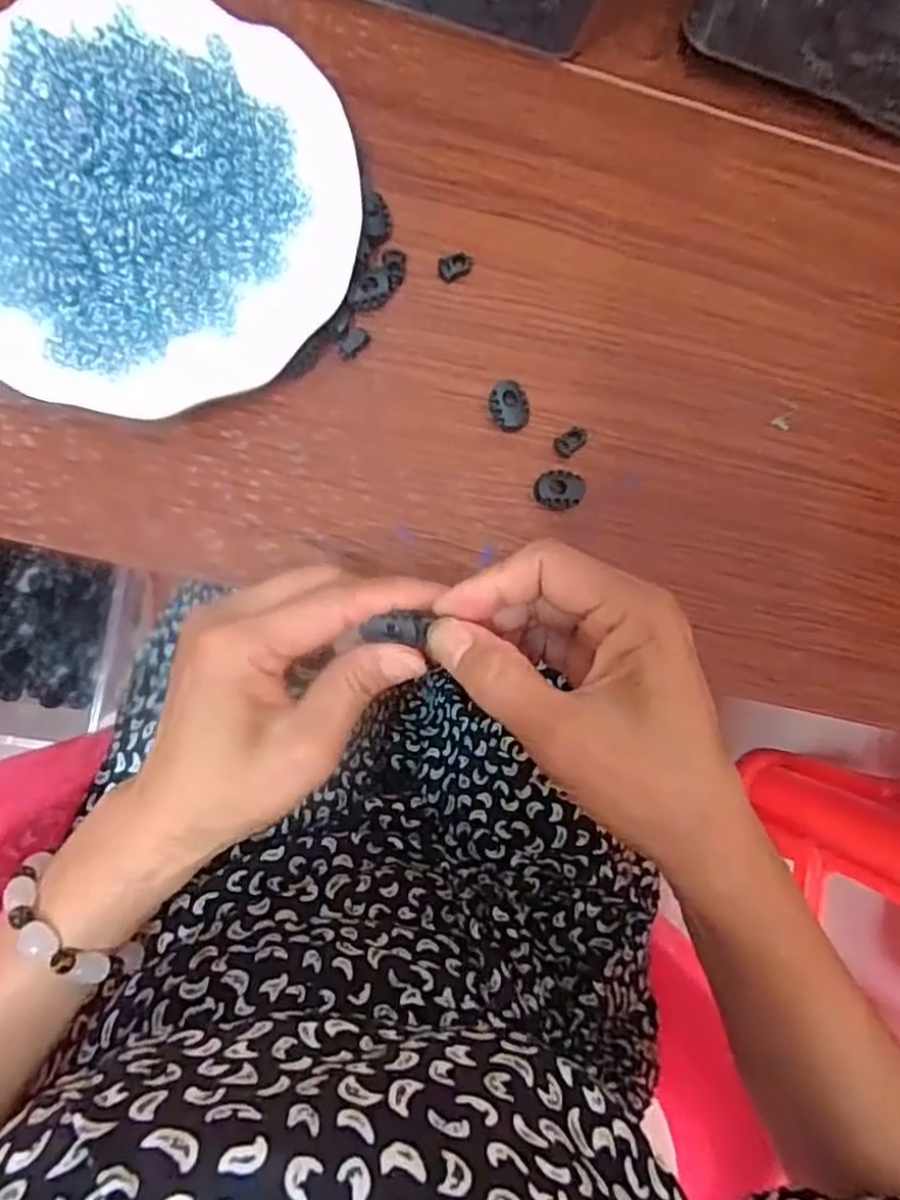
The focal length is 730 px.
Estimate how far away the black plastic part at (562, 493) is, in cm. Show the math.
Endpoints: (532, 490), (586, 490)
Real span ≈ 2.5 cm
Span in pixels = 586 − 532 = 54 px
Distance = focal length × real span ÷ span in pixels = 730 × 2.5 ÷ 54 = 33.8 cm
